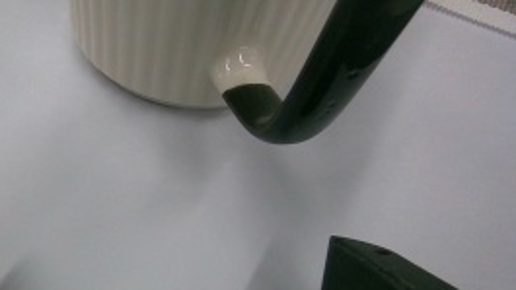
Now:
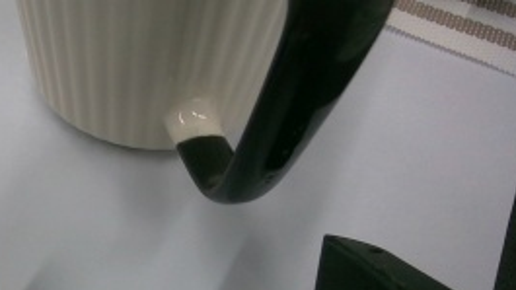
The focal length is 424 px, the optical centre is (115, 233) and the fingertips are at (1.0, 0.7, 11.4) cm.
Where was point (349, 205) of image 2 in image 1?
[388, 178]
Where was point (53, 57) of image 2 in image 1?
[102, 3]
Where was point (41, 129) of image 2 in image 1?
[79, 86]
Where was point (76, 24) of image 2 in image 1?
out of view
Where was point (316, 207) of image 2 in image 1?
[355, 179]
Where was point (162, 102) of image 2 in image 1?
[210, 49]
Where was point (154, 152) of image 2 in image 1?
[194, 111]
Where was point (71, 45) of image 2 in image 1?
out of view
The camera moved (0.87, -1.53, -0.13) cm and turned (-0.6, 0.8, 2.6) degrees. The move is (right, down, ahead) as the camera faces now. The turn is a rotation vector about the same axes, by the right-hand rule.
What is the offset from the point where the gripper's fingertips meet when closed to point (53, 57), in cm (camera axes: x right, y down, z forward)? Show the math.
Match in image 1: (102, 3)
Lens distortion: small
Without the rotation = (102, 3) rotated by (0.6, -0.8, -2.6) degrees = (85, -2)
Shift in y = -2 − 57 = -59 px
Pixels from centre = -2 − 233 = -235 px
Depth = (focal length × move down − pixels from centre × move ahead) / shift = (424 × (-1.53) − (-235) × (-0.13)) / (-59) = (-648.72 − 30.55) / (-59) = -679.27 / (-59) = 11.5 cm
Right of the camera = (x − centre x) × depth / focal length = (53 − 115) × 11.5 / 424 = -1.7 cm
Down from the camera = (y − centre y) × depth / focal length = (57 − 233) × 11.5 / 424 = -4.8 cm
From the fingertips = (right, down, depth) − fingertips = (-1.7, -4.8, 11.5) − (1.0, 0.7, 11.4) = (-2.7, -5.5, 0.1) cm
Would the fingertips close on that exact spot? no
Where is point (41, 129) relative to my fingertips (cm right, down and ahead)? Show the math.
Match in image 1: (79, 86)
Lens distortion: small
Without the rotation = (79, 86) rotated by (0.6, -0.8, -2.6) degrees = (66, 83)
Shift in y = 83 − 129 = -46 px
Pixels from centre = 83 − 233 = -150 px
Depth = (focal length × move down − pixels from centre × move ahead) / shift = (424 × (-1.53) − (-150) × (-0.13)) / (-46) = (-648.72 − 19.5) / (-46) = -668.22 / (-46) = 14.5 cm
Right of the camera = (x − centre x) × depth / focal length = (41 − 115) × 14.5 / 424 = -2.5 cm
Down from the camera = (y − centre y) × depth / focal length = (129 − 233) × 14.5 / 424 = -3.6 cm
From the fingertips = (right, down, depth) − fingertips = (-2.5, -3.6, 14.5) − (1.0, 0.7, 11.4) = (-3.5, -4.3, 3.1) cm
Would the fingertips close on that exact spot? no
